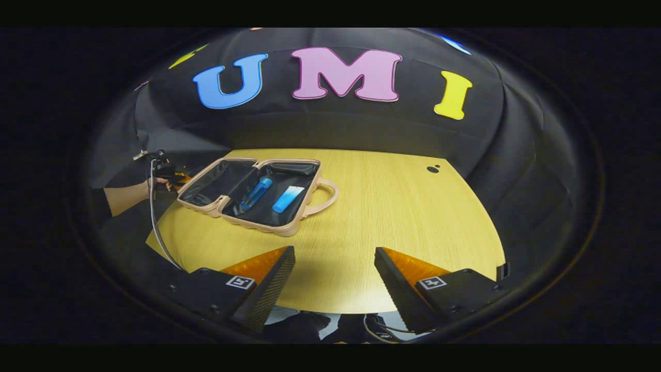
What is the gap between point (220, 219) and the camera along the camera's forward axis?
0.39 meters

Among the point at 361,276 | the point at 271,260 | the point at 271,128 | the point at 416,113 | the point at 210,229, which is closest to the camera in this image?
the point at 271,260

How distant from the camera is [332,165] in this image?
1.915 ft

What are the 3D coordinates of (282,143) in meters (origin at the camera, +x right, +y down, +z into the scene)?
(-0.229, -0.291, 0.670)

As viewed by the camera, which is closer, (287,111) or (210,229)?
(210,229)

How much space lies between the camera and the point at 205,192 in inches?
15.83

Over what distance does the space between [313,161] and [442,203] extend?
0.47 m

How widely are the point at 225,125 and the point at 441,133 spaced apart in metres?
1.01

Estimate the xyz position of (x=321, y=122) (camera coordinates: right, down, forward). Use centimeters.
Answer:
(-3.6, -34.5, 55.3)

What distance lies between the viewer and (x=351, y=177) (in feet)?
1.73

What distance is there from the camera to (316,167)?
0.50m

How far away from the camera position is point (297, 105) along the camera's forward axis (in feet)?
1.56

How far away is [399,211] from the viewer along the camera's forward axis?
411 millimetres

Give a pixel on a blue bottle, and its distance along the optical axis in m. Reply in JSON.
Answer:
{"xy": [255, 194], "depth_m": 0.447}

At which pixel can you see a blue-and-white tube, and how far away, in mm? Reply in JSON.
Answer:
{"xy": [288, 199], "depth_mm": 439}

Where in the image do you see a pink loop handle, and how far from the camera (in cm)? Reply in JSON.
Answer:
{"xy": [324, 196], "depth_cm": 45.7}

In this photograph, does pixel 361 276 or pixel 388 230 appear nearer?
pixel 361 276

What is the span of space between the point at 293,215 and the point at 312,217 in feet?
0.18

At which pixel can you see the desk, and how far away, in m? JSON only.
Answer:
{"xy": [392, 216], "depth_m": 0.395}

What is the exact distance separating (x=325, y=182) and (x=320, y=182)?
0.01 meters

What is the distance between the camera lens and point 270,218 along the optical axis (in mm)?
401
